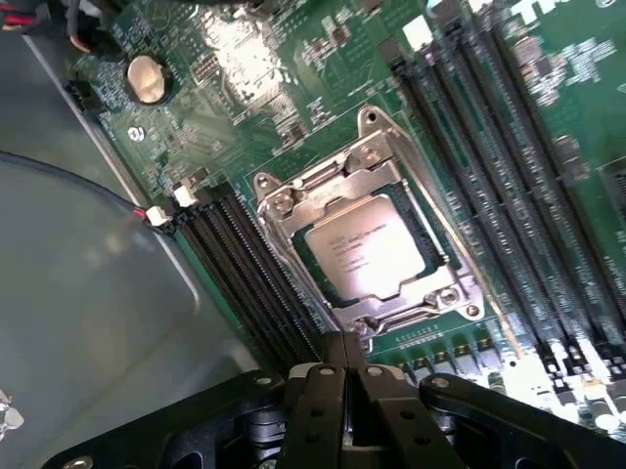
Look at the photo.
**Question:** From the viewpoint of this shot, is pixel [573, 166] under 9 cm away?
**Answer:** No.

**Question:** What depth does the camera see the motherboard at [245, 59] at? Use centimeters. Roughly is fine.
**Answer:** 16 cm, roughly.

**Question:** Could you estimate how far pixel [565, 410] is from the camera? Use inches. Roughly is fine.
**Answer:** 7 in or so.

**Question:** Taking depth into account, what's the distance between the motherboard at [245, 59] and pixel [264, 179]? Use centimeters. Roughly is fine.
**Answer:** 5 cm or so.

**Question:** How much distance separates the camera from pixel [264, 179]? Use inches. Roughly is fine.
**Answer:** 7 in, roughly.

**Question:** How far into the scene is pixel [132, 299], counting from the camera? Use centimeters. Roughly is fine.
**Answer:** That's 17 cm.

